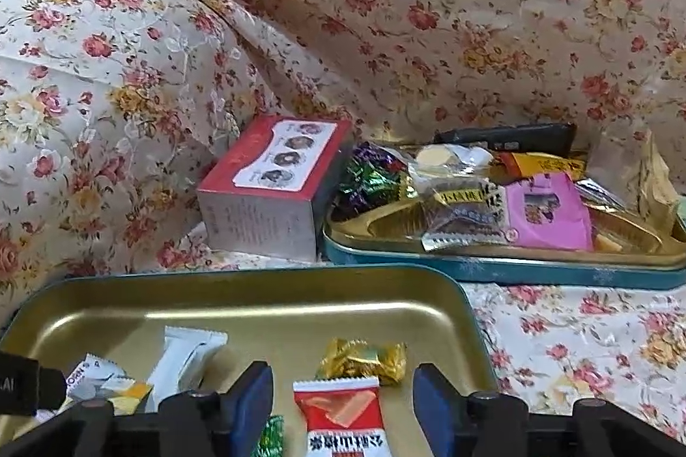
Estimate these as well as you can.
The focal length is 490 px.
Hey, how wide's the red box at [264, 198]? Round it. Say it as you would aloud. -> Eleven centimetres
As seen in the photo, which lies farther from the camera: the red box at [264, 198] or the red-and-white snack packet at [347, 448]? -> The red box
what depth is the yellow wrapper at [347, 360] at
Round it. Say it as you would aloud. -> Twenty-eight centimetres
